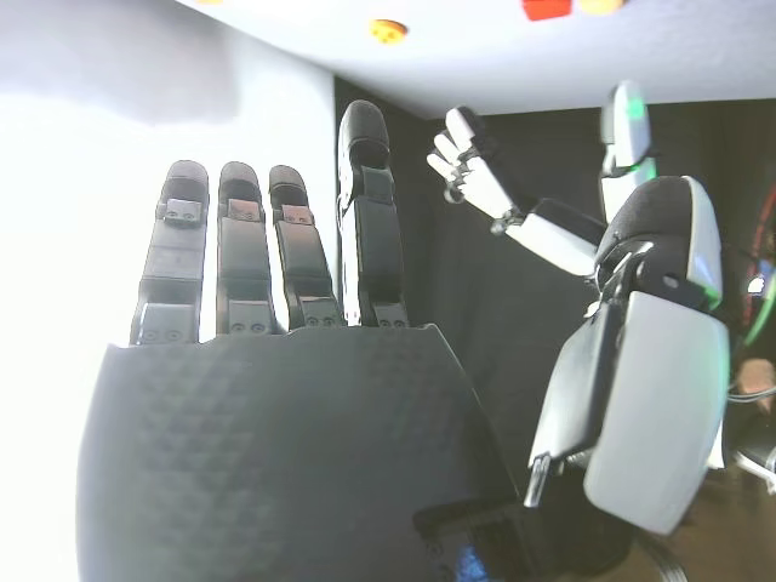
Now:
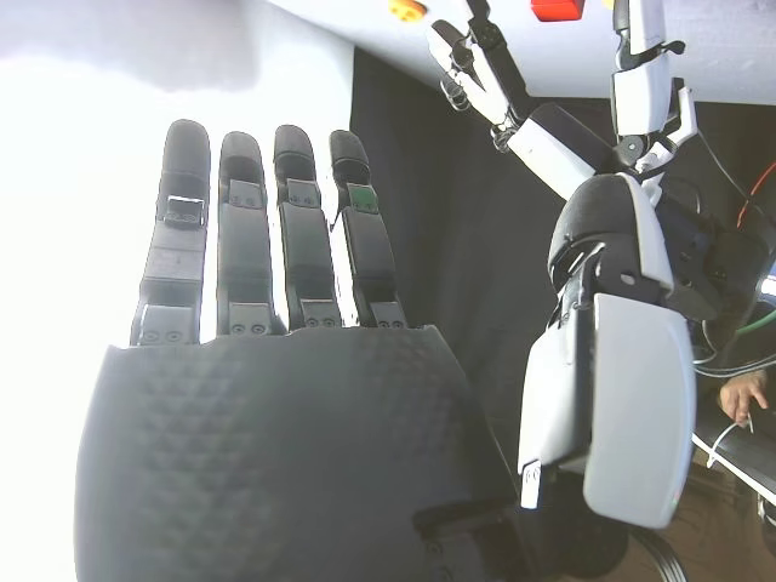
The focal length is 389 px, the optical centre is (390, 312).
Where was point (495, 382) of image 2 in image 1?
[502, 400]
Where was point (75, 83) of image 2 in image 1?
[57, 125]
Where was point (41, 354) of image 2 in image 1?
[30, 413]
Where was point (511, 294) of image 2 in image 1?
[508, 308]
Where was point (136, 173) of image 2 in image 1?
[123, 214]
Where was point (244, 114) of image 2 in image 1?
[230, 148]
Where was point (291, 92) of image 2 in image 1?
[276, 125]
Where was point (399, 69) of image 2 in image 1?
[378, 97]
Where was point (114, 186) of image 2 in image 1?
[101, 228]
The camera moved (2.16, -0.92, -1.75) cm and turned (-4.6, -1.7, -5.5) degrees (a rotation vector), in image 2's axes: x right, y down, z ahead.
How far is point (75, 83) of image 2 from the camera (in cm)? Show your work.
Match in image 1: (57, 125)
Lens distortion: too large to triangulate
Estimated depth: about 34.9 cm
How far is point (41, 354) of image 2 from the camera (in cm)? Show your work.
Match in image 1: (30, 413)
Lens distortion: too large to triangulate
Estimated depth: about 39.2 cm
